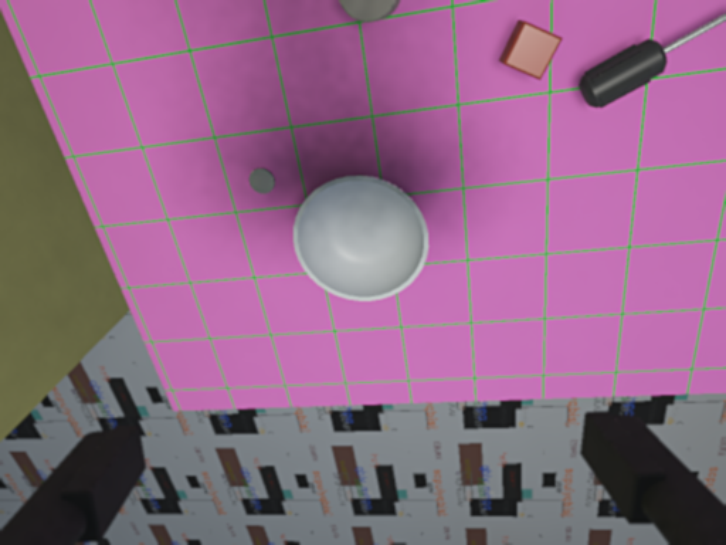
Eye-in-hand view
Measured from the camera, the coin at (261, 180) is 0.353m away.
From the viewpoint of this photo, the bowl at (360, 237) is 0.363m away.
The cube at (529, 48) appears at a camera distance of 0.274m.
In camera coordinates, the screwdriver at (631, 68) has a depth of 0.275m.
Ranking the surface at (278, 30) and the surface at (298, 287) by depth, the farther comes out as the surface at (298, 287).
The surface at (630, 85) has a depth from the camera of 0.279m.
